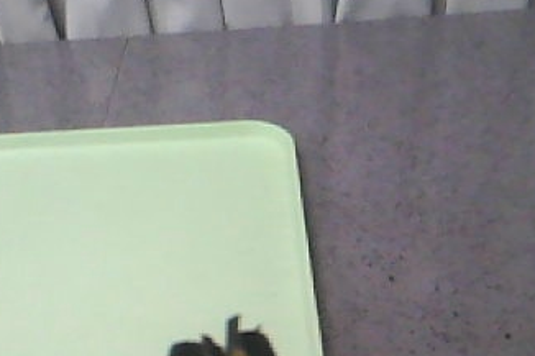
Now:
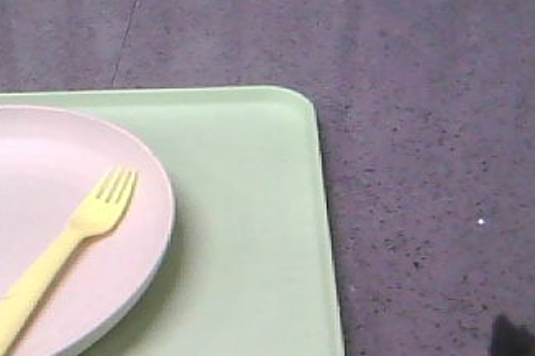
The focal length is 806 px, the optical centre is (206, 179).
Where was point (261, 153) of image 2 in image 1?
[244, 182]
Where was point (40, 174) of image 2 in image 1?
[35, 207]
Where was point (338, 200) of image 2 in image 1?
[318, 223]
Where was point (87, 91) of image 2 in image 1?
[79, 131]
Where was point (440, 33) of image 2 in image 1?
[411, 71]
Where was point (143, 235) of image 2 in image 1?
[134, 258]
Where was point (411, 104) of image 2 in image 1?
[384, 135]
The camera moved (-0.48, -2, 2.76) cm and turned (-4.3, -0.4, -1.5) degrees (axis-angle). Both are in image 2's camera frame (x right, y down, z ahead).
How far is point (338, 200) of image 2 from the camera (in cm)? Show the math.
Same point in image 1: (318, 223)
Lens distortion: small
Without the rotation = (318, 223) rotated by (4.3, 0.4, 1.5) degrees = (323, 165)
Disparity in y = 165 - 200 = -35 px
Pixels from centre = 165 - 179 = -14 px
Depth = (focal length · move down - pixels from centre · move ahead) / disparity = (806 · (-2) - (-14) · 2.76) / (-35) = (-1612 - (-38.64)) / (-35) = -1573.36 / (-35) = 45.0 cm
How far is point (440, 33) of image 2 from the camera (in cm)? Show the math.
Same point in image 1: (411, 71)
Lens distortion: small
Without the rotation = (411, 71) rotated by (4.3, 0.4, 1.5) degrees = (423, 14)
Disparity in y = 14 - 33 = -19 px
Pixels from centre = 14 - 179 = -165 px
Depth = (focal length · move down - pixels from centre · move ahead) / disparity = (806 · (-2) - (-165) · 2.76) / (-19) = (-1612 - (-455.4)) / (-19) = -1156.6 / (-19) = 60.9 cm
